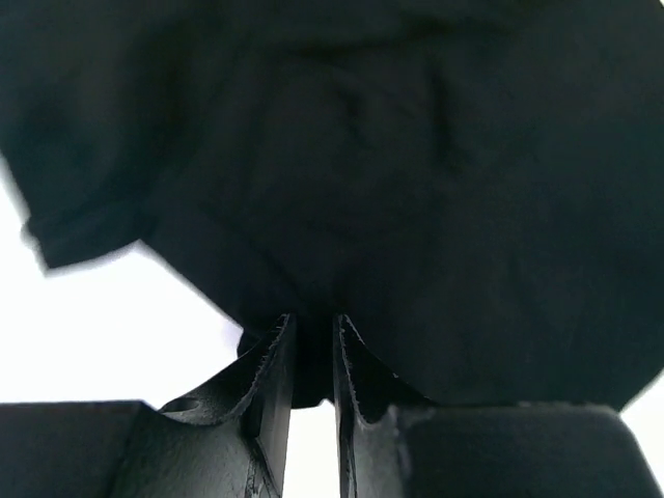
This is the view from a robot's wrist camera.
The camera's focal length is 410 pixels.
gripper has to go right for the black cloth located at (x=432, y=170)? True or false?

true

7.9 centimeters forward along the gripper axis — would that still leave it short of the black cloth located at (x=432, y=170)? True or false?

false

